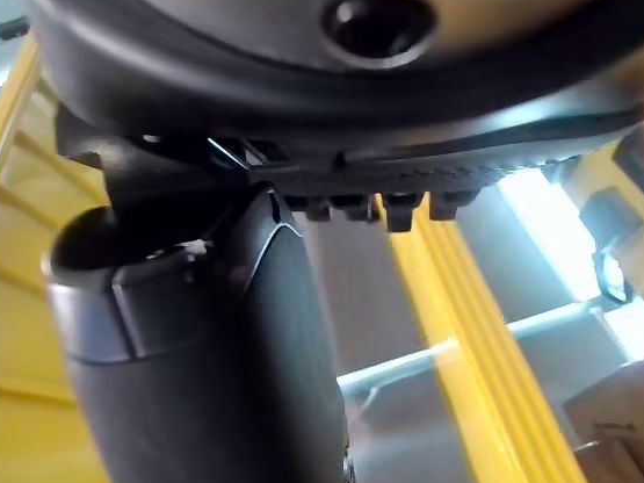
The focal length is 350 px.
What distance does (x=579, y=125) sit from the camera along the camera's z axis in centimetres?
6.1

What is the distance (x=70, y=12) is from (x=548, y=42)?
67mm

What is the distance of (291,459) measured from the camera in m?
0.063

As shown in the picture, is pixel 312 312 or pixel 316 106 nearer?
pixel 316 106

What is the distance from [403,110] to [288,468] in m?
0.065

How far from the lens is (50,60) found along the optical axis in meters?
0.058

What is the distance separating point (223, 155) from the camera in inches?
2.68

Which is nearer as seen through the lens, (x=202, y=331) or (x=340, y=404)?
(x=202, y=331)

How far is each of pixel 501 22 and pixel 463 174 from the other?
0.110 feet

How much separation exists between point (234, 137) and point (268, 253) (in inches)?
0.86

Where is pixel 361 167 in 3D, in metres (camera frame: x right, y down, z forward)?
(0.009, -0.016, 0.077)

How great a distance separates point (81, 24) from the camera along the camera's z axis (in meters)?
0.050

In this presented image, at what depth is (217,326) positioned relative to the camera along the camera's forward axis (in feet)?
0.172

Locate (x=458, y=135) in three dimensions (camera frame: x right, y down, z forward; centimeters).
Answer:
(2.5, -1.9, 6.2)

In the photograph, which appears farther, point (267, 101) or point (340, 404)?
point (340, 404)

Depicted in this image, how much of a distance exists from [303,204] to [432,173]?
1.49 inches

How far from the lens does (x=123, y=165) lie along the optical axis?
0.066m

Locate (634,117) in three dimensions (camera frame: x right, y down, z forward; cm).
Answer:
(5.7, -2.3, 6.1)

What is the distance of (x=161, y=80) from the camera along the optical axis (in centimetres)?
5.4

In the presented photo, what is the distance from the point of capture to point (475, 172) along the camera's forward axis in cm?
7.7

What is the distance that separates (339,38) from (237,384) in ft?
0.176
